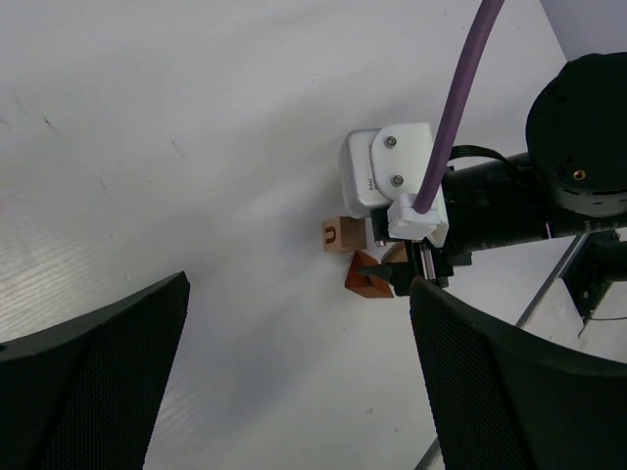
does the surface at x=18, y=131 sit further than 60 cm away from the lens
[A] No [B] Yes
[A] No

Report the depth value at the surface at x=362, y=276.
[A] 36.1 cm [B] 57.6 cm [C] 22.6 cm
[A] 36.1 cm

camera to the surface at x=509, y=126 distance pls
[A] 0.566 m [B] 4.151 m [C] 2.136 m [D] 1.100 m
[A] 0.566 m

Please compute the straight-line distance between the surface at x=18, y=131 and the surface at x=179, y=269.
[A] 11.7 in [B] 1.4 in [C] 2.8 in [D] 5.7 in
[D] 5.7 in

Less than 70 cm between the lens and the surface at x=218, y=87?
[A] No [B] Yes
[B] Yes

